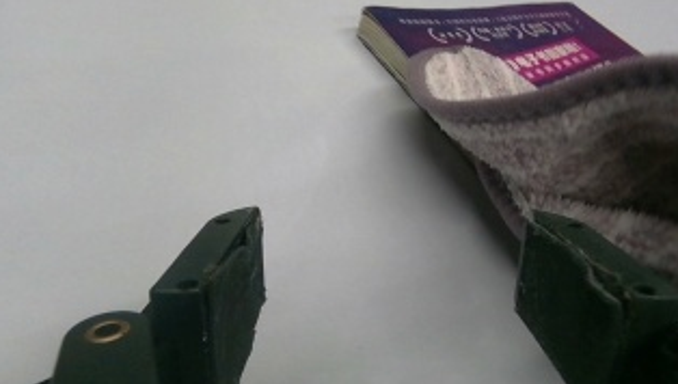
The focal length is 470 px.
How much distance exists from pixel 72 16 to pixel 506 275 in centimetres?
23.1

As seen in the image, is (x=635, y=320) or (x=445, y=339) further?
(x=445, y=339)

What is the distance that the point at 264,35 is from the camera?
0.250 metres

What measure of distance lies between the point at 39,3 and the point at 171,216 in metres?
0.150

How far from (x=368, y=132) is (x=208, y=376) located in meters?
0.155

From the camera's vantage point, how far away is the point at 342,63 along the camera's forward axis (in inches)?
9.62

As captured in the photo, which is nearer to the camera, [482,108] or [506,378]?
[506,378]

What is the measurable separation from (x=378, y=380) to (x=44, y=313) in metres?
0.099

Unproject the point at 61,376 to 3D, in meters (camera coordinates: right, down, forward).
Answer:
(-0.035, 0.023, 0.057)

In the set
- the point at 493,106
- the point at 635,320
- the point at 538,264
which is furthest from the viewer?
the point at 493,106

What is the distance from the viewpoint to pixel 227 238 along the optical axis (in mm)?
85

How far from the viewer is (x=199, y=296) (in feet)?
0.223

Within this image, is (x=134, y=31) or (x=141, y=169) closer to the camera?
(x=141, y=169)

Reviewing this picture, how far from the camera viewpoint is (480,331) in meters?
0.154

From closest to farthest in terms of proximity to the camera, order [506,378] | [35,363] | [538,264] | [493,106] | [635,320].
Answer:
[635,320] < [538,264] < [35,363] < [506,378] < [493,106]

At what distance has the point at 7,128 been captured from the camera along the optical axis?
0.176 meters

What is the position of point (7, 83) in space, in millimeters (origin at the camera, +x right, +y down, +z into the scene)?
(-134, -44, 192)

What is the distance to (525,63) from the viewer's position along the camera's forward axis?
26.4 centimetres

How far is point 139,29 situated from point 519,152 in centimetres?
18.7

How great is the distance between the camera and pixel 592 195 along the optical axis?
0.162 metres

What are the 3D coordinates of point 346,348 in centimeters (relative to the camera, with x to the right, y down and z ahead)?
(0.2, 4.8, 14.2)

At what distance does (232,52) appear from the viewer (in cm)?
23.4

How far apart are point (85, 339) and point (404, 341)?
0.341ft
